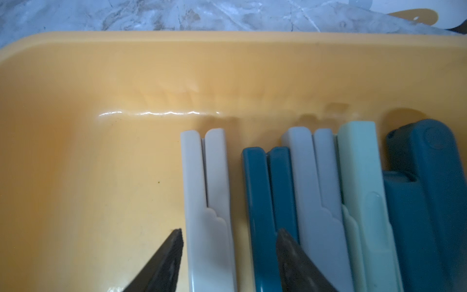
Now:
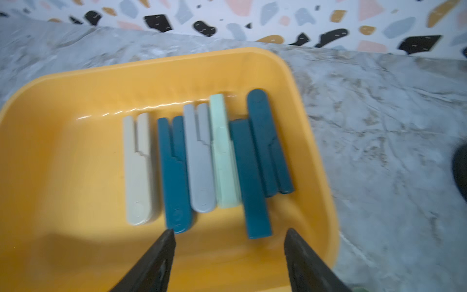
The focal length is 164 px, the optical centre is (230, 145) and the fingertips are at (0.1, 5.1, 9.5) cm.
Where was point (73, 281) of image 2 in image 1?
out of view
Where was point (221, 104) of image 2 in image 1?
[376, 145]
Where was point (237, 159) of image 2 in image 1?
[402, 268]
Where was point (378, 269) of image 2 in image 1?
out of view
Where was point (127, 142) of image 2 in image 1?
[192, 186]
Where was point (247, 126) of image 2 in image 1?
[422, 197]
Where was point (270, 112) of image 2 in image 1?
[461, 174]
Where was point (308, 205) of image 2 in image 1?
out of view
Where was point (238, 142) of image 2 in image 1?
[404, 229]
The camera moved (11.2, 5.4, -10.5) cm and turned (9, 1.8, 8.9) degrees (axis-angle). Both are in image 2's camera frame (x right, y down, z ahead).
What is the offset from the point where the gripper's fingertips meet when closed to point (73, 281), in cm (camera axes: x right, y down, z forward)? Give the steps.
In image 1: out of view, so can't triangulate
Depth ≈ 18.3 cm
Right of the camera ≈ -17.7 cm
Down from the camera ≈ 14.3 cm
From the fingertips = (right, down, depth) − fingertips = (-17.7, 14.3, 18.3) − (0.1, 5.1, 9.5) = (-17.8, 9.2, 8.8) cm
Between the fingers? no
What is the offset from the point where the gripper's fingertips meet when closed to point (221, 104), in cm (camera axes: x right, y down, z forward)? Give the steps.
In image 1: (376, 145)
Lens distortion: small
With the camera's turn undone = (376, 145) rotated by (-9, -1.8, -8.9) degrees = (368, 149)
Disparity in x = 368 − 221 = 147 px
Pixels from centre = 368 − 230 = 138 px
Depth = (focal length × move right − pixels from centre × move ahead) / disparity = (164 × 11.2 − 138 × (-10.5)) / 147 = (1836.8 − (-1449)) / 147 = 3285.8 / 147 = 22.4 cm
Right of the camera ≈ -1.1 cm
Down from the camera ≈ -5.1 cm
From the fingertips = (right, down, depth) − fingertips = (-1.1, -5.1, 22.4) − (0.1, 5.1, 9.5) = (-1.2, -10.2, 12.9) cm
Between the fingers? no
